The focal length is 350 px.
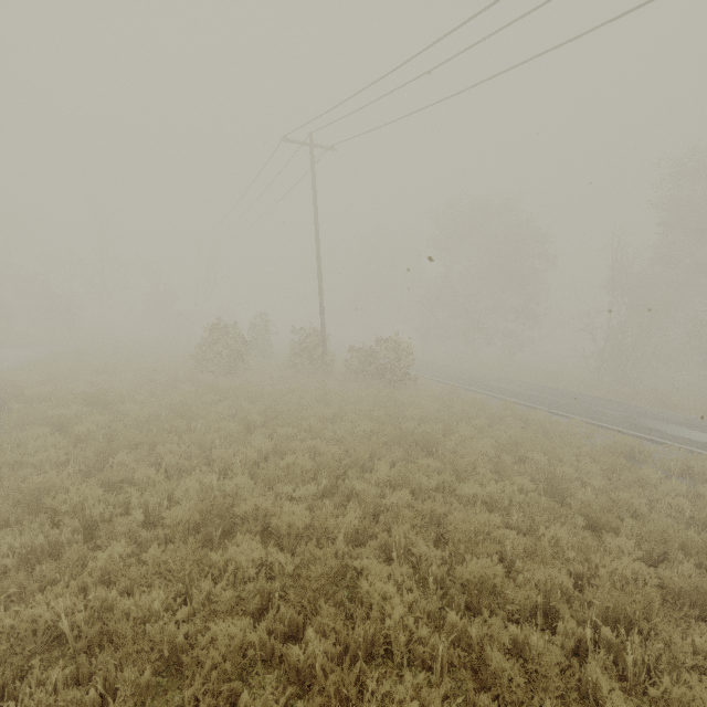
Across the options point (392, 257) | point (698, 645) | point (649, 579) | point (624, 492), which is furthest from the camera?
point (392, 257)

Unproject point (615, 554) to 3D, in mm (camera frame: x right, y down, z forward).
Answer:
(3960, 3026, 5336)

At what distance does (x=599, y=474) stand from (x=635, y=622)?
5.74 m

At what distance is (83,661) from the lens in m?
3.35

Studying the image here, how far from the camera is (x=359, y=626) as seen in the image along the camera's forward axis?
3965mm

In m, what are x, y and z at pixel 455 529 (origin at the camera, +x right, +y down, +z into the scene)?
(1.72, 2.97, 5.95)

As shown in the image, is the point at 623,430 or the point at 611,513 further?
the point at 623,430

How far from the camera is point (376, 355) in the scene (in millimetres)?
18766

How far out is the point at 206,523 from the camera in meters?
5.79

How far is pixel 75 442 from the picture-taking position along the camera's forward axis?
8.38 meters

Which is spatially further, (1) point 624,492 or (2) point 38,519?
(1) point 624,492

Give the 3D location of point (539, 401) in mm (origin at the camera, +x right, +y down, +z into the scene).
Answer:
(9116, 2353, 17312)

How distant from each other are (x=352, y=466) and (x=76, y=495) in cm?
515

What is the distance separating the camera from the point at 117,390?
11.8 metres

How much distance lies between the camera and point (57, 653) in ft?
12.2

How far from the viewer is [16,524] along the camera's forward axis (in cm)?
539

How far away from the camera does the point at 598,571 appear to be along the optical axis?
5289mm

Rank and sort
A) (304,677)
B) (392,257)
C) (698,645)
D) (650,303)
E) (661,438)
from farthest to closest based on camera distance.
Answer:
(392,257)
(650,303)
(661,438)
(698,645)
(304,677)

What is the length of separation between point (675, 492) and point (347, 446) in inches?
308

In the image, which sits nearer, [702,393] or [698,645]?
[698,645]

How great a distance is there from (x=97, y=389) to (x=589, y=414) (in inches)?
751
